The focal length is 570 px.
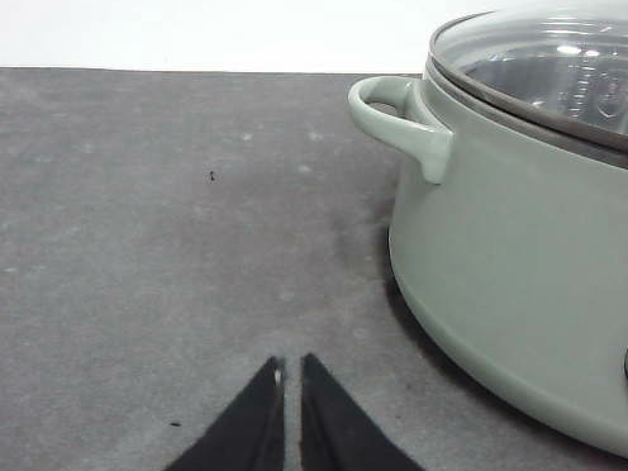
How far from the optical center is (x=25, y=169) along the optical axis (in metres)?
0.46

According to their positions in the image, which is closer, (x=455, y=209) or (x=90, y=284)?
(x=455, y=209)

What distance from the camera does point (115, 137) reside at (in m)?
0.53

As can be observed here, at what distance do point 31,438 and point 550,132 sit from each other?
242 millimetres

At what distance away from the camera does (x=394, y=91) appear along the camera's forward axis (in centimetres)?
29.5

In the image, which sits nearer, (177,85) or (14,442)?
(14,442)

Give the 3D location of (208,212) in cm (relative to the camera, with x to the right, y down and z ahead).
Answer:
(-7.8, -1.7, 42.0)

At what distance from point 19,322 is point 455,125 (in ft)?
0.81

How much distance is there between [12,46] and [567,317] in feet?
2.26

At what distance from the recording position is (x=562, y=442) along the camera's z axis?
260 millimetres

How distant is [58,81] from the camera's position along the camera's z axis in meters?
0.65

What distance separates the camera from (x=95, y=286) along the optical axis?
33.8 centimetres

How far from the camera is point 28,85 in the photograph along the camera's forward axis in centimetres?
64.0

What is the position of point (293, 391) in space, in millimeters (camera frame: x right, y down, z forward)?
(-10, 75, 276)

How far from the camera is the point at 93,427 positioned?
0.25 meters

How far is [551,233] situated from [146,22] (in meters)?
0.60

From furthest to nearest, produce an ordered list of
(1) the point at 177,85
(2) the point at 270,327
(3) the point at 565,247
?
(1) the point at 177,85 > (2) the point at 270,327 > (3) the point at 565,247

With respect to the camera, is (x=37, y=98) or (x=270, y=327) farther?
(x=37, y=98)

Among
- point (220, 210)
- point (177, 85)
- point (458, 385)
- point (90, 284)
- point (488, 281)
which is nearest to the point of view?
point (488, 281)

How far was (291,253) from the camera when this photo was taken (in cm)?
37.9

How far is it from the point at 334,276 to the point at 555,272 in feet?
0.54

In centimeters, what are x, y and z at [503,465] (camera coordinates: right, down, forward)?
(8.0, 9.8, 24.8)

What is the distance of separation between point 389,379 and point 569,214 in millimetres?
126
